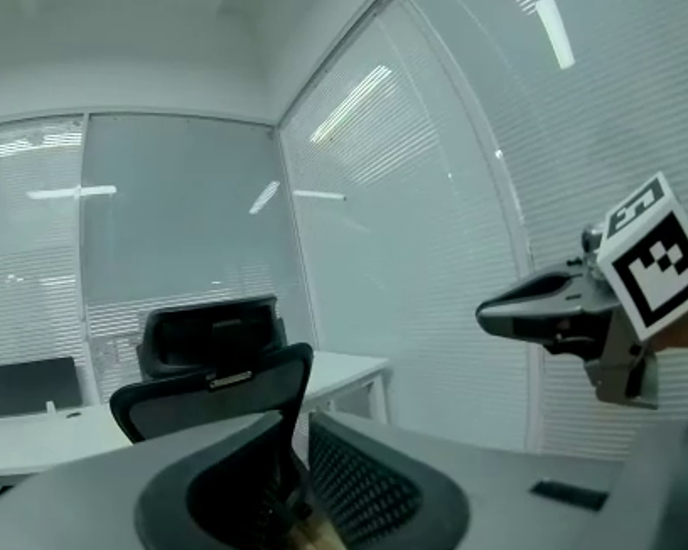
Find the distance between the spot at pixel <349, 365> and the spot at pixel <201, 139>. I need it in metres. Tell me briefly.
My estimate is 1.60 m.
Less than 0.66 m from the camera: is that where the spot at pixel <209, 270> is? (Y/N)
N.
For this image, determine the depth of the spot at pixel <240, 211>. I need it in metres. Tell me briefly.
1.44 m from the camera.
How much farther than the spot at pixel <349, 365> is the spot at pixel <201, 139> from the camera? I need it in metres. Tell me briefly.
I'd say 0.22 m.
